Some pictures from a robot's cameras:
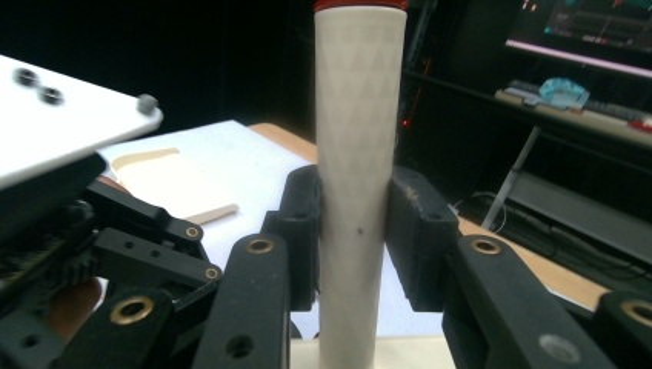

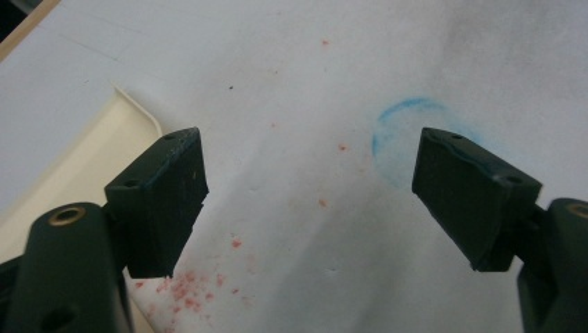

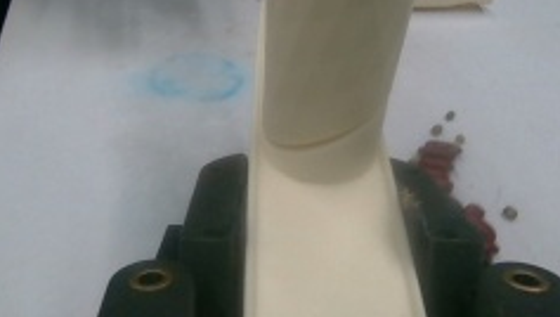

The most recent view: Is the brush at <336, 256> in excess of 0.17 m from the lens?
No
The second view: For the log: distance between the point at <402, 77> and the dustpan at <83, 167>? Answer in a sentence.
They're about 0.203 m apart.
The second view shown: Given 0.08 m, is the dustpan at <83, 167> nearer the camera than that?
No
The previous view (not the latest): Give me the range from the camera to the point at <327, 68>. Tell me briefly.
About 0.172 m from the camera.
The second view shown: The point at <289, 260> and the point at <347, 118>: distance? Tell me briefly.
0.075 m or so.
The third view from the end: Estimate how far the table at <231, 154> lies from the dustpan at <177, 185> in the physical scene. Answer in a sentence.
It comes to 0.124 m.
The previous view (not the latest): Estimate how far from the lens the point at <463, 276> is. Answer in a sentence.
I'd say 0.112 m.
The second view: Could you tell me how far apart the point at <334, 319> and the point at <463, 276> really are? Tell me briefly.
Close to 0.052 m.
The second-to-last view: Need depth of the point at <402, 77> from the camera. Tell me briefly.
About 0.155 m from the camera.
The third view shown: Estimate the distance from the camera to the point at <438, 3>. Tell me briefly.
Around 0.340 m.
